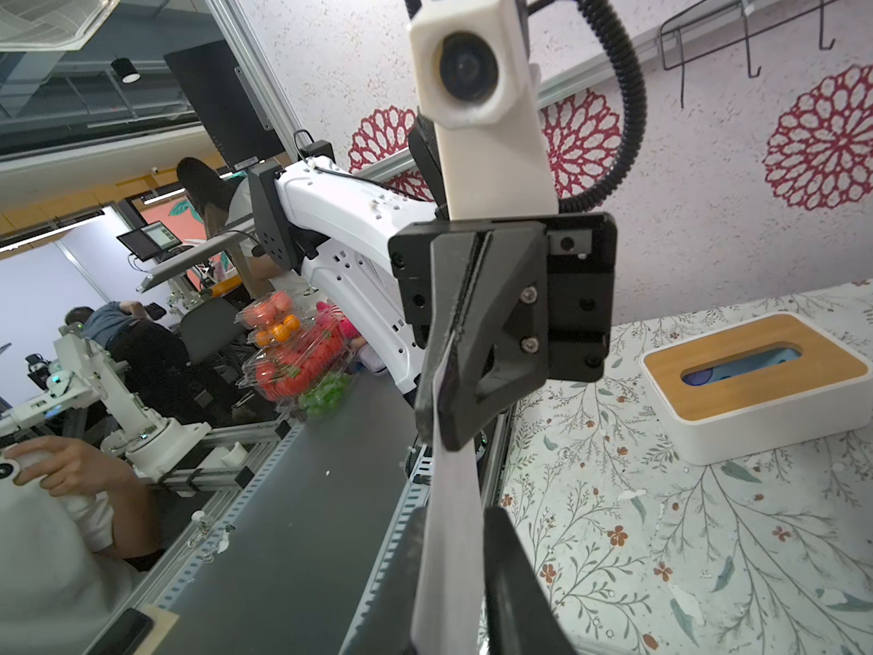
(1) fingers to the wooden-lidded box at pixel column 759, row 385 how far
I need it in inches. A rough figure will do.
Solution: 16 in.
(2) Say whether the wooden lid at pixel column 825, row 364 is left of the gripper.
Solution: No.
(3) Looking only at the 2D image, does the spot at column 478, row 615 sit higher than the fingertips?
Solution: No.
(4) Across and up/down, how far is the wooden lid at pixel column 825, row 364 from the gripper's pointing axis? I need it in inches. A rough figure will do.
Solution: Right by 14 in; down by 4 in.
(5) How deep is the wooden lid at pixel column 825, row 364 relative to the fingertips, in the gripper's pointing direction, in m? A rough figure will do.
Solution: 0.25 m.
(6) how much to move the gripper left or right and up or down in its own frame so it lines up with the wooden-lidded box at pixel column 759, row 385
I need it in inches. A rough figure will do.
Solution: Right by 12 in; down by 5 in.
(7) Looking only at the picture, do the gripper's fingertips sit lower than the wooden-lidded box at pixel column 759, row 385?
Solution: Yes.
